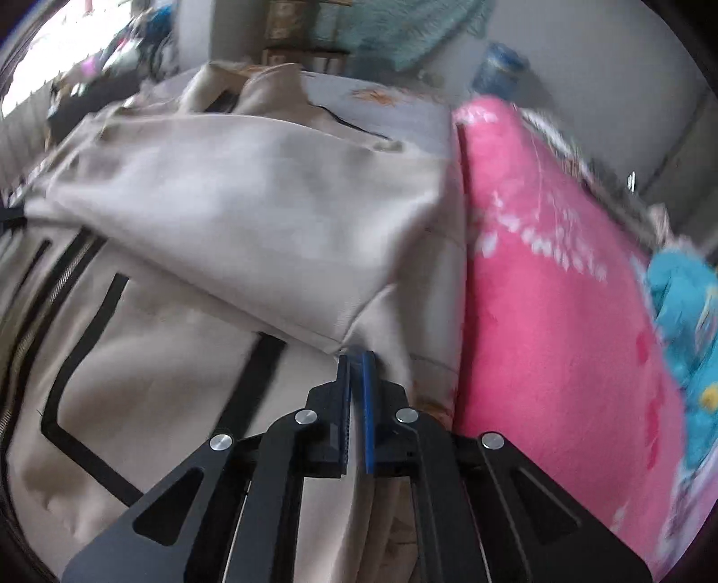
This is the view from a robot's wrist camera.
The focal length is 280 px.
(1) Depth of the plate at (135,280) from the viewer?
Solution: not in the image
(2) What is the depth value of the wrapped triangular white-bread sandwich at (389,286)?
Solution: can't see any wrapped triangular white-bread sandwich
